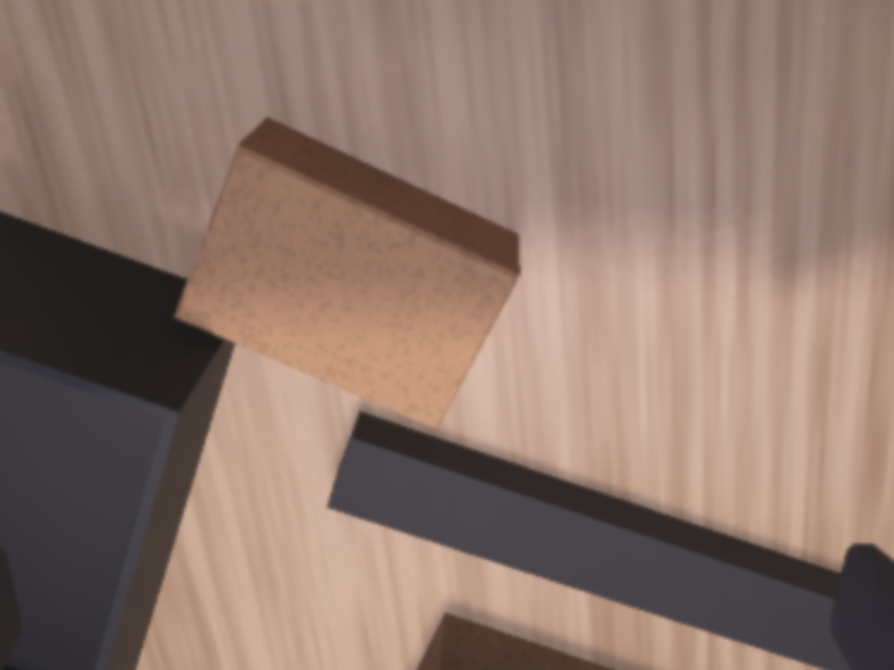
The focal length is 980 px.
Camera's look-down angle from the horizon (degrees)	65
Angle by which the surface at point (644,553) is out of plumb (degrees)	90
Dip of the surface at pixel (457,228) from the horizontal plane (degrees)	90
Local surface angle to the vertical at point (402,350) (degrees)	90
